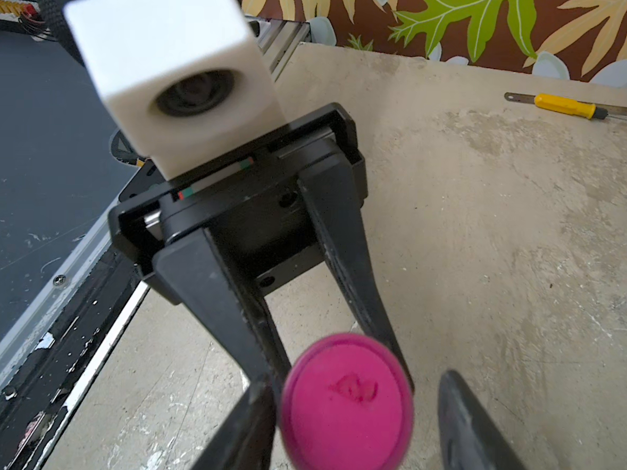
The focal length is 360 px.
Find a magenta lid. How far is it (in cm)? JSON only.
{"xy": [348, 413], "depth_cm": 8.7}
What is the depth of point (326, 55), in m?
0.575
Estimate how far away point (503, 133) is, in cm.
46.4
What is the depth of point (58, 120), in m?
0.463
